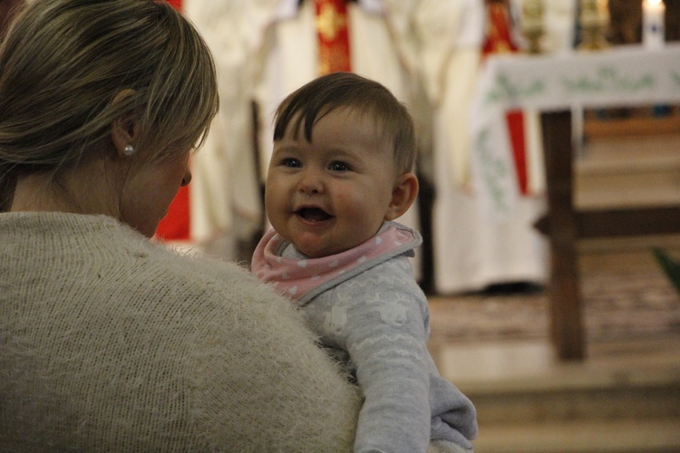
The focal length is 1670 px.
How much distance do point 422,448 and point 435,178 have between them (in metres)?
8.86

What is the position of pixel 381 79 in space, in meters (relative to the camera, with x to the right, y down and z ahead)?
(0.25, -0.89, 10.07)

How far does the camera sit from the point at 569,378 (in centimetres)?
658

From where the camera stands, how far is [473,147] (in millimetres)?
6910

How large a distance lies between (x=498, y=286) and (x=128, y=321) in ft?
30.5

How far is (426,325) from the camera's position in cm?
218

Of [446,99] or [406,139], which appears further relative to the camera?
[446,99]

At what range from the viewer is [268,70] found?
1051 centimetres

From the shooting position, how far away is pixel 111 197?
2.01 m

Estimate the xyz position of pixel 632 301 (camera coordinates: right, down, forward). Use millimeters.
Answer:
(1632, 417, 9314)

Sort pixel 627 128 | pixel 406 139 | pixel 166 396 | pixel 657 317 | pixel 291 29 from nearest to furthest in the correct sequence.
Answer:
pixel 166 396 → pixel 406 139 → pixel 657 317 → pixel 291 29 → pixel 627 128

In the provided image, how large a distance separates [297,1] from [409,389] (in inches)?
330

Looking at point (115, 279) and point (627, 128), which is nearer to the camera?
point (115, 279)

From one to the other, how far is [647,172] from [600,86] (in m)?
4.79

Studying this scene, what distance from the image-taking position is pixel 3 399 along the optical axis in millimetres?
1821

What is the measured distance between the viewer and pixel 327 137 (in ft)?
7.42

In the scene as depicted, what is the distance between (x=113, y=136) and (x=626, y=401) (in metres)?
4.96

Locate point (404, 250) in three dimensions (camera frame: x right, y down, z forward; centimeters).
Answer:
(9, 3, 225)

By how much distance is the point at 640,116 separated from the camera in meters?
12.9

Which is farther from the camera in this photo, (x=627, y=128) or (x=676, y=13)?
(x=627, y=128)

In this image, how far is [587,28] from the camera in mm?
6943

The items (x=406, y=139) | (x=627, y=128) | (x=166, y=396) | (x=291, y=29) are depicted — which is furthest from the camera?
(x=627, y=128)

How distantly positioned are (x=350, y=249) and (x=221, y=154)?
8451mm
